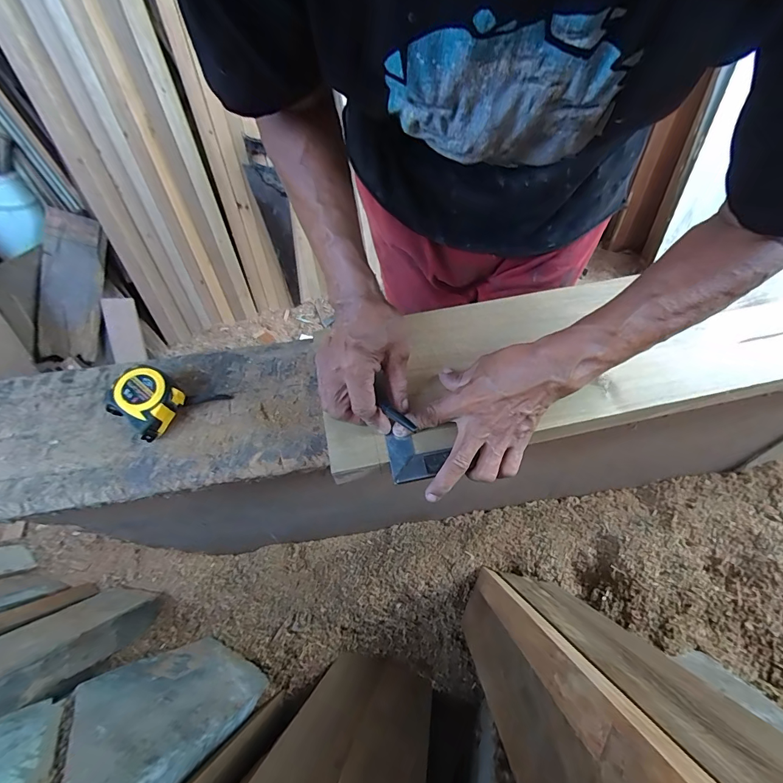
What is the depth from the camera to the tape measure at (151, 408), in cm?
45.5
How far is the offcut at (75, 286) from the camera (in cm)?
109.4
